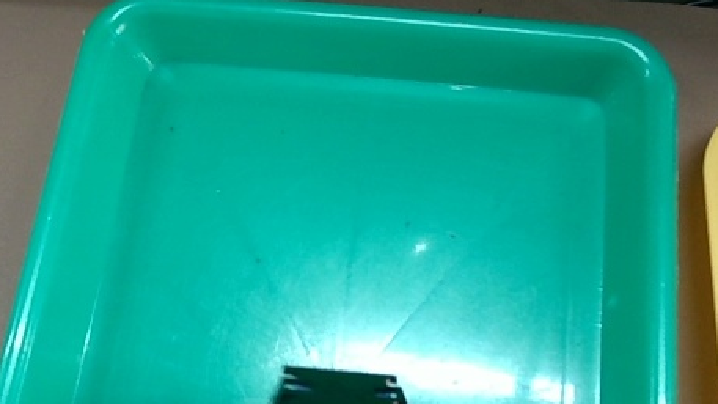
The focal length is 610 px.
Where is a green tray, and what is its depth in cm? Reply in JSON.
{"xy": [428, 198], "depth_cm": 26.6}
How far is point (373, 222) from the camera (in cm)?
26.4
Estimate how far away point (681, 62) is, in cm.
27.9
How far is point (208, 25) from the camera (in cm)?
26.5
